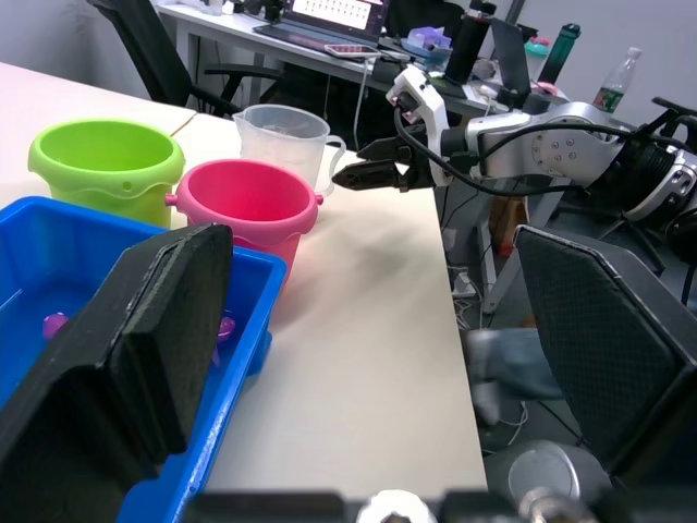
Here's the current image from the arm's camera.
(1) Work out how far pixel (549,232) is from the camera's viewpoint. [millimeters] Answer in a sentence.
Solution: Pixel (549,232) lies at roughly 85 millimeters from the camera.
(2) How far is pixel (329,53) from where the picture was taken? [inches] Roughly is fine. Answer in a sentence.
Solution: The depth of pixel (329,53) is 45 inches.
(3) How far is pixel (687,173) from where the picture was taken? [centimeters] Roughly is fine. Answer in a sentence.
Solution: The depth of pixel (687,173) is 31 centimeters.
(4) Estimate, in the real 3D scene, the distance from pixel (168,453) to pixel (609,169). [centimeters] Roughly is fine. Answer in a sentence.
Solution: The distance of pixel (168,453) from pixel (609,169) is about 37 centimeters.
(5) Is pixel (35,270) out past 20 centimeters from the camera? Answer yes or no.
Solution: Yes.
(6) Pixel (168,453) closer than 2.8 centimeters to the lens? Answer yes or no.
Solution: No.
